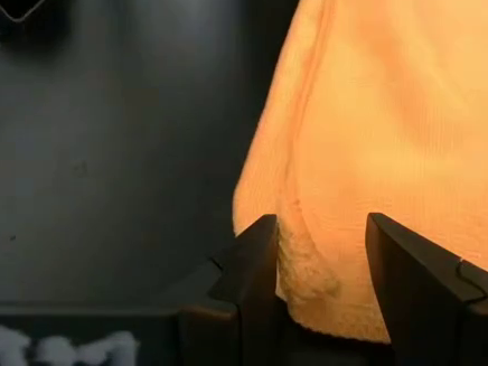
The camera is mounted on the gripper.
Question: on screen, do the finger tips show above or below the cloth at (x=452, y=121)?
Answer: below

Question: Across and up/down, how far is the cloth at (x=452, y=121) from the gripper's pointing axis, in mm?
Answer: right: 58 and up: 20

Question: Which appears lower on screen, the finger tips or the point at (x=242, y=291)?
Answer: the point at (x=242, y=291)

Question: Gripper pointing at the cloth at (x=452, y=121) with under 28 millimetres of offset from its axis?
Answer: no

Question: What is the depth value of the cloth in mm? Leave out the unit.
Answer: 150

